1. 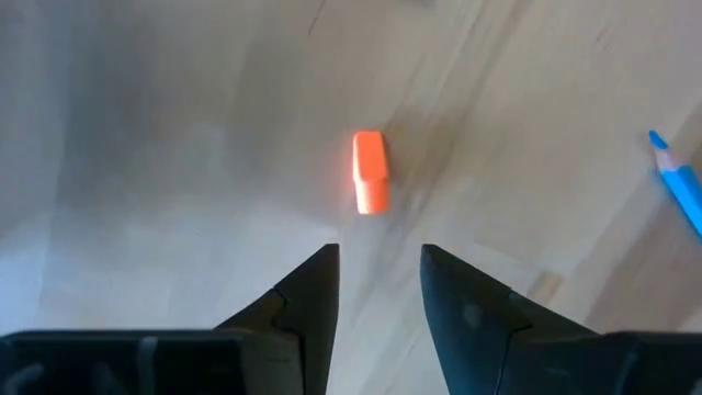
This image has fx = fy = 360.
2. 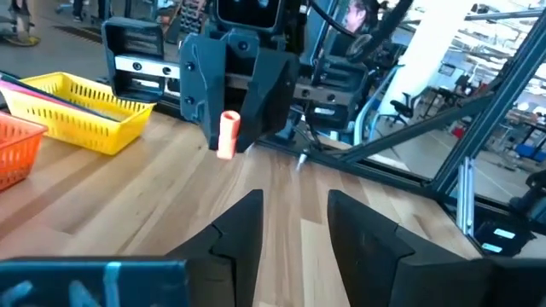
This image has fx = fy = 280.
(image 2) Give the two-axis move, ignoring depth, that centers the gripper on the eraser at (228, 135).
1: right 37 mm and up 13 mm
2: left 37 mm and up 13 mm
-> 2
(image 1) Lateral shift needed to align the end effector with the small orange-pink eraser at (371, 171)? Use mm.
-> left 5 mm
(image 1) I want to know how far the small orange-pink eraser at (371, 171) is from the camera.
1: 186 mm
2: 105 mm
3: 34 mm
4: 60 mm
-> 2
